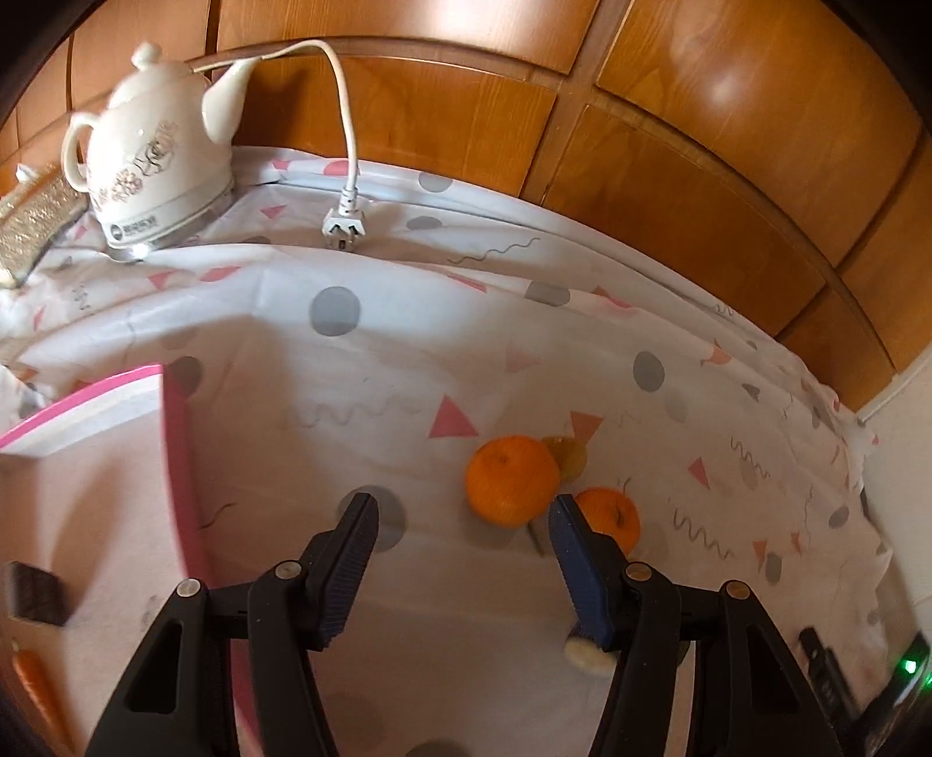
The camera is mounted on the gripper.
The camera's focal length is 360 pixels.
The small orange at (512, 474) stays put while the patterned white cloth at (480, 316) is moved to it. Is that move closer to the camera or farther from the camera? closer
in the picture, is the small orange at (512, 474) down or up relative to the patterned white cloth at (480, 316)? down
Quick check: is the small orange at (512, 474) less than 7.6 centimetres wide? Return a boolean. True
